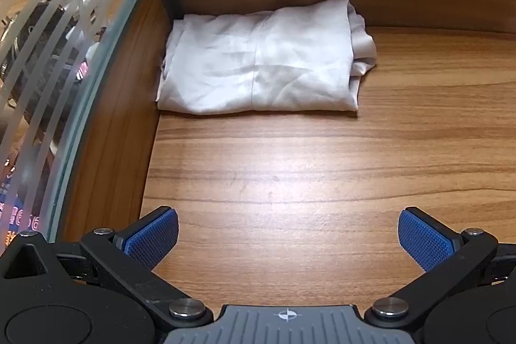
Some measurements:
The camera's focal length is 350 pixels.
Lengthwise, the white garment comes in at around 25.3 cm.
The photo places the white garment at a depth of 37.5 cm.
